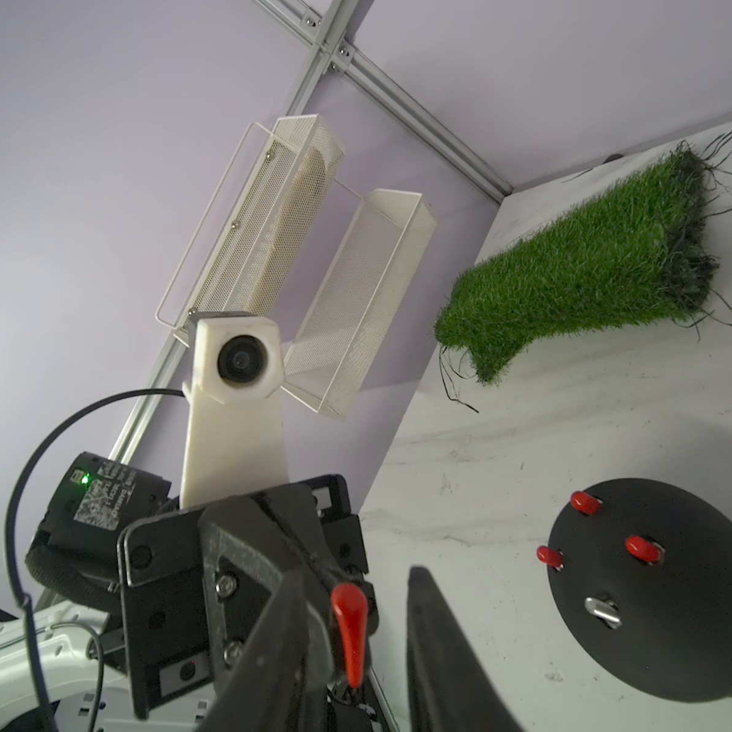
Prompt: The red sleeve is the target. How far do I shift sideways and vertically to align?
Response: 0 mm left, then 11 mm down.

